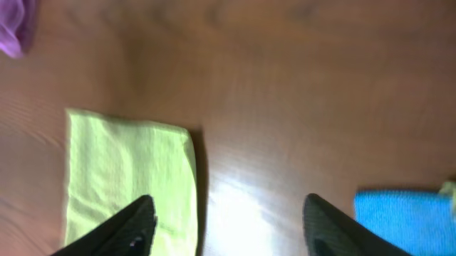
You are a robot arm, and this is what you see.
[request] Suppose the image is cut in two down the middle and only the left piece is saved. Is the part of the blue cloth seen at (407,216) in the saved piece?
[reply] no
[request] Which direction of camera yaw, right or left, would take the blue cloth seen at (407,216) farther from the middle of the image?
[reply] left
